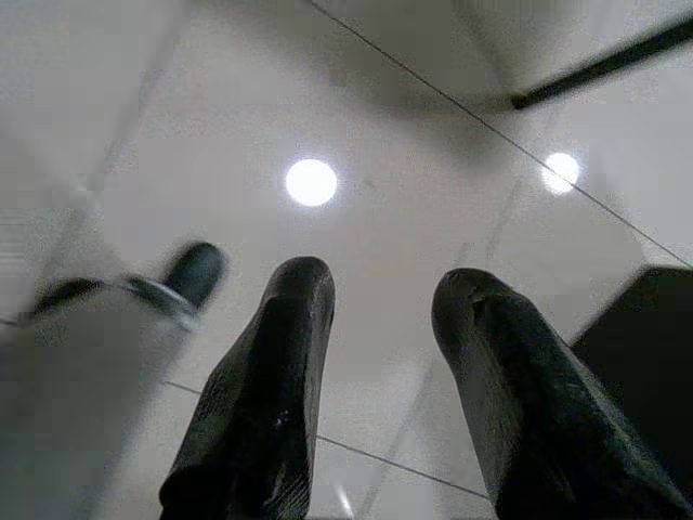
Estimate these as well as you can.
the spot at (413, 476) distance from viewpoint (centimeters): 74.5
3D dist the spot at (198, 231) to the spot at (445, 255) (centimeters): 37.5
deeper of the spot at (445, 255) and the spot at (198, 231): spot at (445, 255)
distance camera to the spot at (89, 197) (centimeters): 56.0
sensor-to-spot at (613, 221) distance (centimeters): 80.9
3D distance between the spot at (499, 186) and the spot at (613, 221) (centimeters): 26.0
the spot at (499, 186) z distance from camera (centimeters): 72.4
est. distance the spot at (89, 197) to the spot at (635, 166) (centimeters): 90.8
